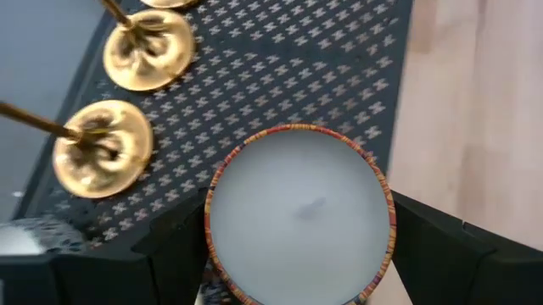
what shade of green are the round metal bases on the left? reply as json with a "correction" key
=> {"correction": "the round metal bases aren't green, they're gold"}
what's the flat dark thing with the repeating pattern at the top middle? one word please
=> mat
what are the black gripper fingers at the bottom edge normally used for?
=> they're used to grasp and hold things.
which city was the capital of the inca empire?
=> cusco
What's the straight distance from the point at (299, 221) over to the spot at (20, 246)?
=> 14.9 cm
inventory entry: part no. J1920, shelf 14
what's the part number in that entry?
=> part no. J1920
